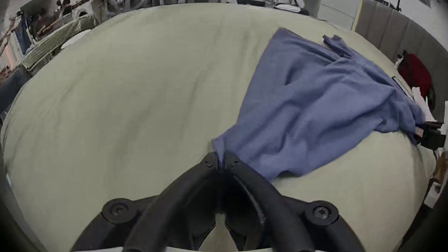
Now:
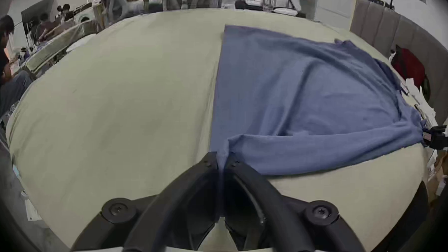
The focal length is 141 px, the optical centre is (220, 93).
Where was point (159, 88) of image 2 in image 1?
[133, 107]
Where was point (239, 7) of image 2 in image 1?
[241, 2]
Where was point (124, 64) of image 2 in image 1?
[104, 70]
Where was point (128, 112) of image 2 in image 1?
[99, 136]
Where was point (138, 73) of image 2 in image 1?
[116, 83]
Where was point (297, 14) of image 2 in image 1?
[300, 11]
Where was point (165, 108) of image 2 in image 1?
[136, 136]
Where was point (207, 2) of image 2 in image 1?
out of view
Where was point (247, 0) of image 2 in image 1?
out of view
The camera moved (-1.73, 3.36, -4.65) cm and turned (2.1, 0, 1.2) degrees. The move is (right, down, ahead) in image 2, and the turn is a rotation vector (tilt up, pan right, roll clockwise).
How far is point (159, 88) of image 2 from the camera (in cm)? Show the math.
In image 1: (133, 107)
Lens distortion: too large to triangulate
Estimated depth: about 20.7 cm
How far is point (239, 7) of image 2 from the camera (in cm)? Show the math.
In image 1: (241, 2)
Lens distortion: too large to triangulate
Estimated depth: about 305.2 cm
